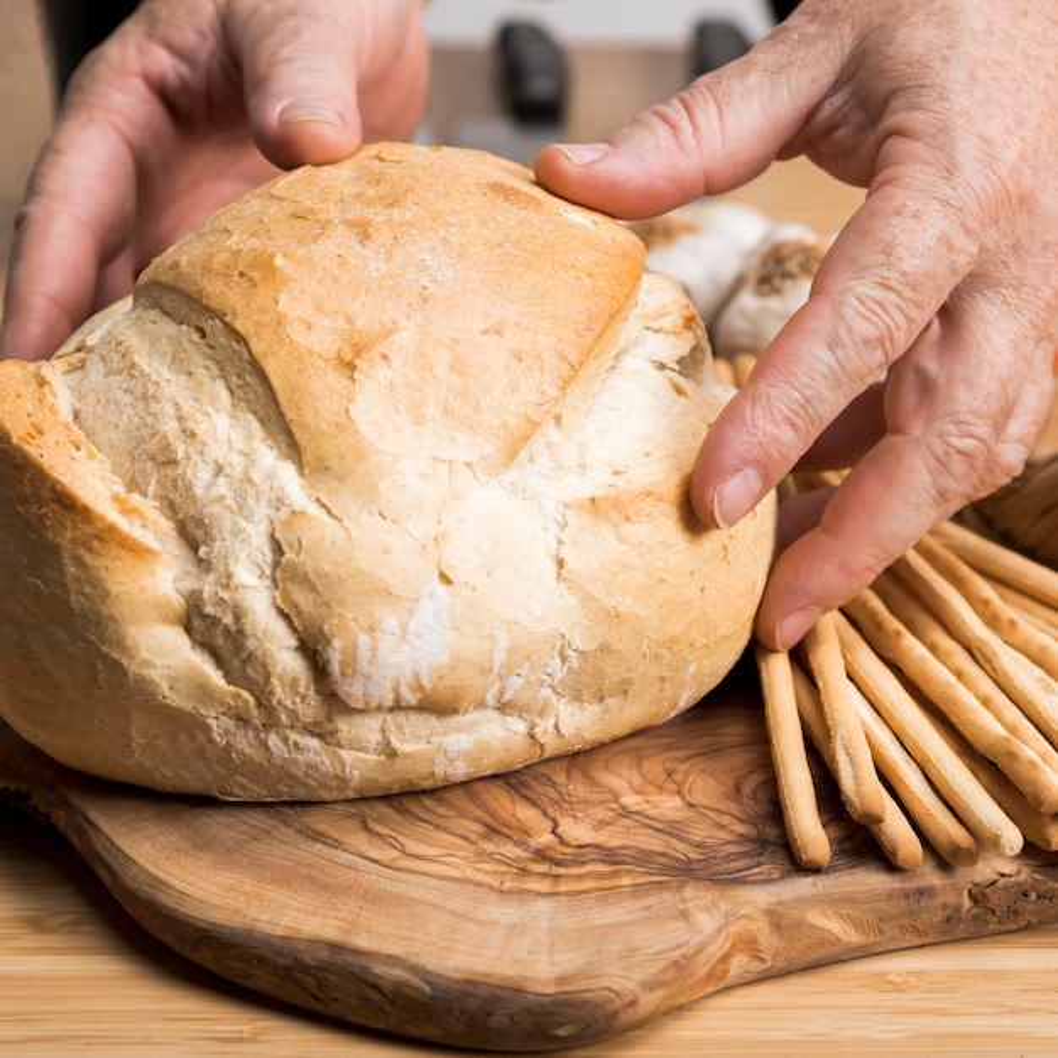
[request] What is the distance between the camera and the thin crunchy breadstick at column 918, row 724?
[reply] 23.8 in.
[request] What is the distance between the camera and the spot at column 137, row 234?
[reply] 32.4 in.
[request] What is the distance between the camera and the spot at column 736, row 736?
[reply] 24.6 in.
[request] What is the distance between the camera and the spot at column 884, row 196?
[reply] 23.7 in.
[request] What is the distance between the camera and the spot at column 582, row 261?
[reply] 23.2 in.
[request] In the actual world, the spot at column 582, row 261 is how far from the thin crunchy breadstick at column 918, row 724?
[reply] 6.6 in.
